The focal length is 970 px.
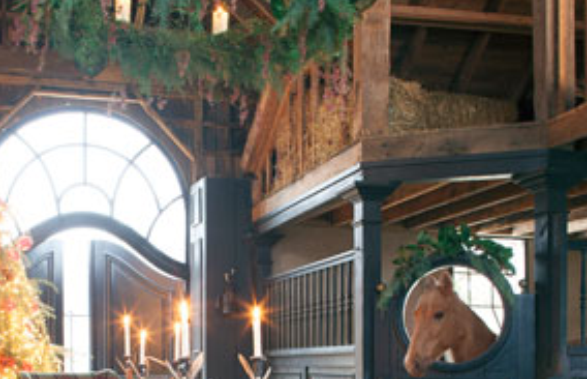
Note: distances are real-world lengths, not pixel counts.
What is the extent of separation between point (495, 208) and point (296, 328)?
2.34 meters

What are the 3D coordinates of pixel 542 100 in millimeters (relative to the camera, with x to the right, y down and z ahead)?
(1551, -549, 6378)

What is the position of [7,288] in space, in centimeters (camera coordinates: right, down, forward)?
(-212, 73, 703)

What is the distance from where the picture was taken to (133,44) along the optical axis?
153 inches

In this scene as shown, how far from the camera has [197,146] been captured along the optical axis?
10.3 meters

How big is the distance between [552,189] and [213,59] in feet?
10.3

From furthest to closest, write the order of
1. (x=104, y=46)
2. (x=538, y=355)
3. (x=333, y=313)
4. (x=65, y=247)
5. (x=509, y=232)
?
(x=509, y=232) > (x=65, y=247) > (x=333, y=313) > (x=538, y=355) > (x=104, y=46)

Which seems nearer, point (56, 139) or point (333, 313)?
point (333, 313)

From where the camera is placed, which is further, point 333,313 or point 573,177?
point 333,313

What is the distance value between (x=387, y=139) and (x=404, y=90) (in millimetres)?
797

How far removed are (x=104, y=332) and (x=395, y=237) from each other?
11.5 feet

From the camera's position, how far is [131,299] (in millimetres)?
9799

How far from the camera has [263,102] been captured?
8998 millimetres

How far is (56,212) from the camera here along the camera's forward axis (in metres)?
9.78

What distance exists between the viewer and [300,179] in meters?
8.11

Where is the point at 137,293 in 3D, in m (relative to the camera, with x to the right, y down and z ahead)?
(-1.60, 1.06, 9.84)

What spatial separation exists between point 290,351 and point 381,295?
2.29 metres

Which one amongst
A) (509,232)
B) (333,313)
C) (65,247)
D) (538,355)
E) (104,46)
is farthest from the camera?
(509,232)

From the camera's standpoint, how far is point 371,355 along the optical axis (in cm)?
654

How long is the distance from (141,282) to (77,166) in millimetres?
1383

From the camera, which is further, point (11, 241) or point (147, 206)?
point (147, 206)

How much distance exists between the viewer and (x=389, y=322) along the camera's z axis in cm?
653

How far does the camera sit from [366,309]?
6624mm
